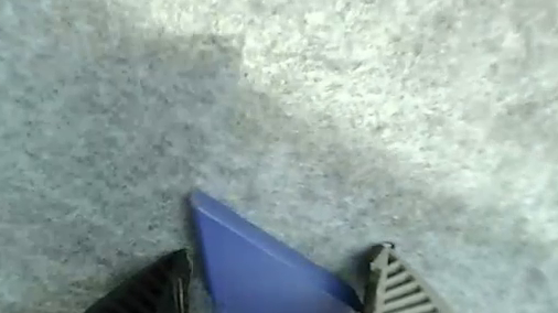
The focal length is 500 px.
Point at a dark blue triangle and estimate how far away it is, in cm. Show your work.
Location: (270, 308)
Edges: (212, 309), (340, 278)
Size in pixels = sqrt((340 - 212)^2 + (309 - 278)^2) = 132 px
True size: about 3.1 cm
Depth = focal length * true size / size in pixels = 500 * 3.1 / 132 = 11.7 cm
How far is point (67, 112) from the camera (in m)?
0.104
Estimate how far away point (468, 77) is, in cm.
10.1
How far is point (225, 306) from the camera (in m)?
0.117
